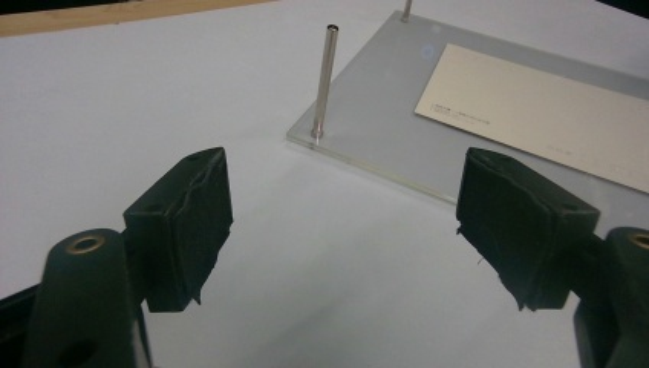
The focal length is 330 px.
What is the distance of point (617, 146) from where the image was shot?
236 millimetres

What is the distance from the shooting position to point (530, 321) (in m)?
0.141

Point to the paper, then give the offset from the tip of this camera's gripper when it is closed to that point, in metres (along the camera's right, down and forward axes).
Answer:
[536,115], offset (0.154, -0.059, 0.141)

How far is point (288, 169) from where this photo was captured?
0.188 meters

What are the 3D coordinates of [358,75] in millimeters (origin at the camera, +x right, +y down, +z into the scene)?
(29, -86, 267)

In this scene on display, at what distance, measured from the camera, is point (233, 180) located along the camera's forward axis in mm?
179

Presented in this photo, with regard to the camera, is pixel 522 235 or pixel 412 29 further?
pixel 412 29

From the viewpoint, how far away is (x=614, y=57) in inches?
13.88

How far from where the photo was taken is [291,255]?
0.151m

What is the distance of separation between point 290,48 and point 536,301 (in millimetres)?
267

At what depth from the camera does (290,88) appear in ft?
0.805

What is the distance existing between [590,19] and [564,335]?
0.484 metres

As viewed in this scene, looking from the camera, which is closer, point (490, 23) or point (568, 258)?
point (568, 258)

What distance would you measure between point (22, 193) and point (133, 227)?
137 mm

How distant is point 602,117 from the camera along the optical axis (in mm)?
262

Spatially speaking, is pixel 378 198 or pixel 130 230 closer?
pixel 130 230

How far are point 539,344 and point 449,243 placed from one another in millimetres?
54

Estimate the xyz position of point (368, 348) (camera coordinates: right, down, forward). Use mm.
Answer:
(17, 64, 127)
